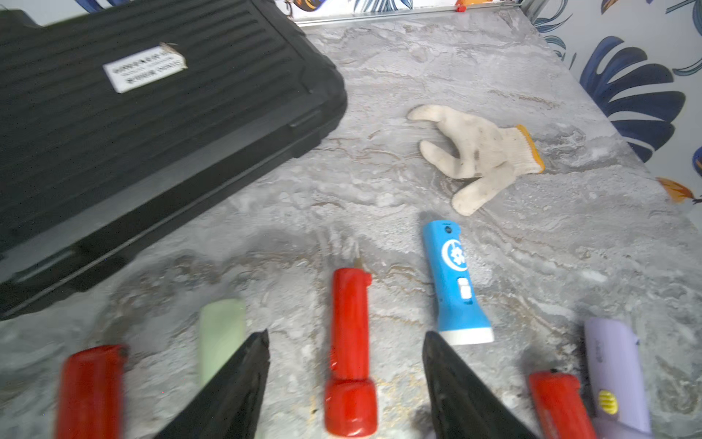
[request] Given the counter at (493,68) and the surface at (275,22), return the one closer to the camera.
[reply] The surface at (275,22)
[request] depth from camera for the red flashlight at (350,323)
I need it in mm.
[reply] 219 mm
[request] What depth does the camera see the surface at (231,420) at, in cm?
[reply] 7.5 cm
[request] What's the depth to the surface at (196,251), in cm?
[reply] 25.7 cm
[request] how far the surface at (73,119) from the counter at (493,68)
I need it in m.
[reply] 0.558 m
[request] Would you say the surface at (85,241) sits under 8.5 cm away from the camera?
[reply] No
